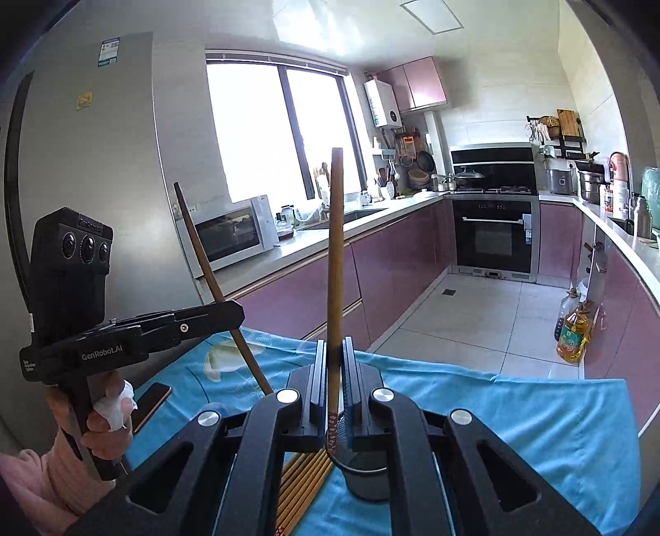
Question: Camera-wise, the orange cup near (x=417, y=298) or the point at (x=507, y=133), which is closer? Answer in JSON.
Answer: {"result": null}

Question: Find the blue-clothed counter and give the pixel. Answer in JSON.
Answer: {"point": [516, 412]}

Question: What's the distance between the point at (x=408, y=226) and the point at (x=528, y=317)? Answer in m. Round it. Answer in JSON.
Answer: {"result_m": 1.1}

